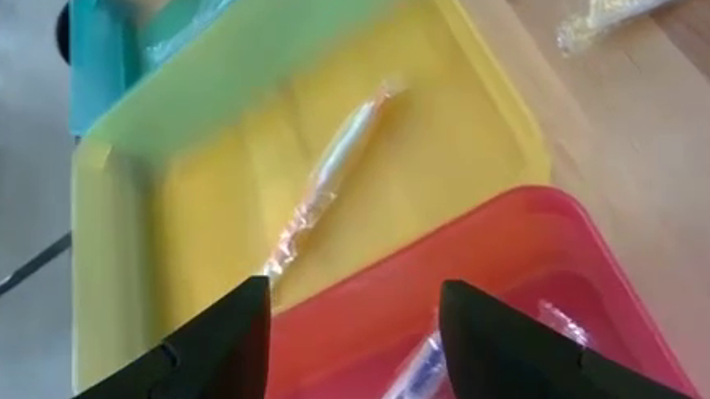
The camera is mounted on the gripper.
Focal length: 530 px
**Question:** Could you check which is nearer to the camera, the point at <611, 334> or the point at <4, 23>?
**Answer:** point at <611, 334>

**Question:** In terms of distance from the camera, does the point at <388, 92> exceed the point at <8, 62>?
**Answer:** No

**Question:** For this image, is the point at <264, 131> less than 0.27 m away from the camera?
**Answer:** No

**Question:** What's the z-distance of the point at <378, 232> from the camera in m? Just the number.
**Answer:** 0.278

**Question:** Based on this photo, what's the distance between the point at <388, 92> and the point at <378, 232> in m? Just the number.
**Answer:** 0.079

